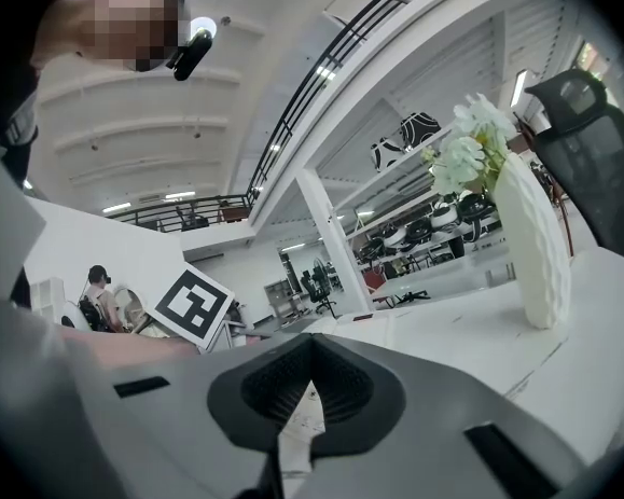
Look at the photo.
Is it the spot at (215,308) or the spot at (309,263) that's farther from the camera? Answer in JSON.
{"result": "spot at (309,263)"}
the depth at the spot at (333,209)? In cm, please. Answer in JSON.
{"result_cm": 215}
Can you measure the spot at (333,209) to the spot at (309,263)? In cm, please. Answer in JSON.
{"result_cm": 518}
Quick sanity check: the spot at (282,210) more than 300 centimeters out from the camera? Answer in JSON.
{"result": true}
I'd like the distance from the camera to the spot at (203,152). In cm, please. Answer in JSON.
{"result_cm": 478}
